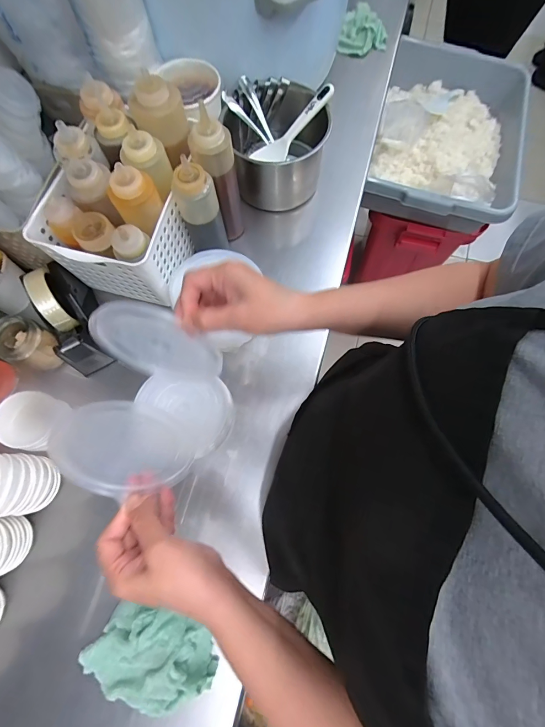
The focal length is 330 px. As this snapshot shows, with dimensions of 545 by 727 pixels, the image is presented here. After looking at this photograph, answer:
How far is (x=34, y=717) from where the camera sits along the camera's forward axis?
1.275ft

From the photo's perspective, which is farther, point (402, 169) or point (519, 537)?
point (402, 169)

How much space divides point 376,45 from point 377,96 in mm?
120

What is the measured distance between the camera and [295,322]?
0.294 meters

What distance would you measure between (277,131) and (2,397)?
62.1 cm

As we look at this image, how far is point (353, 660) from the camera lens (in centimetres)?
17.4

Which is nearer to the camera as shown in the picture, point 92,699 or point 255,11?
point 92,699

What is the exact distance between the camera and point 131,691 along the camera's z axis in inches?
15.66

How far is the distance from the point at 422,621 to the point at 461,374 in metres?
0.120

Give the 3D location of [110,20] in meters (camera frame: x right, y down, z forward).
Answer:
(-0.214, -0.451, 0.435)

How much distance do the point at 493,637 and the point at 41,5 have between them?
77.1cm

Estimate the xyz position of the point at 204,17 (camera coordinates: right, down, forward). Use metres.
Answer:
(-0.099, -0.505, 0.482)

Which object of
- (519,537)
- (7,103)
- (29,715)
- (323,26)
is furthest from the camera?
(323,26)

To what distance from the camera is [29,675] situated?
0.399 metres

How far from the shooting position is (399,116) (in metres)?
0.829

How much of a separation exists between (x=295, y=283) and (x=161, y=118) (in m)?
0.295

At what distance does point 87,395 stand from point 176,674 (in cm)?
41.4

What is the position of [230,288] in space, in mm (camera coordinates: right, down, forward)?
(-36, -65, 284)

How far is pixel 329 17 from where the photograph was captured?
0.604 meters

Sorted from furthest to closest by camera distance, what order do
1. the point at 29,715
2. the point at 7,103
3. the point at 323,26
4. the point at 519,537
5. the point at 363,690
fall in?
the point at 323,26 → the point at 7,103 → the point at 29,715 → the point at 363,690 → the point at 519,537

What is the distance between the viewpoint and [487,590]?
140 millimetres

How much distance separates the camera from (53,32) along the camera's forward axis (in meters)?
0.471
